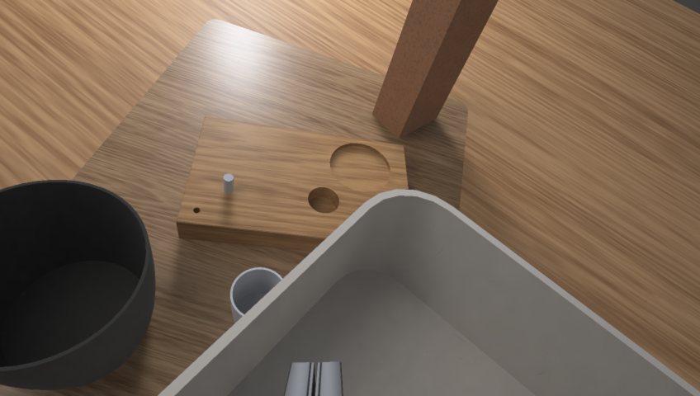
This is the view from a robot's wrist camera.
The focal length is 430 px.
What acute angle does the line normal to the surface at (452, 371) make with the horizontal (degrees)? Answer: Approx. 90°
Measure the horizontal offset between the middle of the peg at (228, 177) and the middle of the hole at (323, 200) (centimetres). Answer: Approx. 6.3 cm
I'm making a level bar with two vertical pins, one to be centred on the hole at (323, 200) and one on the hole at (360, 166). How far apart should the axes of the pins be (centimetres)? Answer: Approx. 4.4 cm
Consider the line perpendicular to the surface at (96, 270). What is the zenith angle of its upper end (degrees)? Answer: Approx. 0°
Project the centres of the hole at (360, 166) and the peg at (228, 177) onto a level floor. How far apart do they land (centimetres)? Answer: Approx. 9.7 cm
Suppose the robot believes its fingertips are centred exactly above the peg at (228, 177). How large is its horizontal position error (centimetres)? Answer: Approx. 14.5 cm
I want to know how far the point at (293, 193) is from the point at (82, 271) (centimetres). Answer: Approx. 13.2 cm
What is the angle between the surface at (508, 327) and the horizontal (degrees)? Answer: Approx. 90°
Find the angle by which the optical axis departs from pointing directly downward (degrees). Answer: Approx. 38°
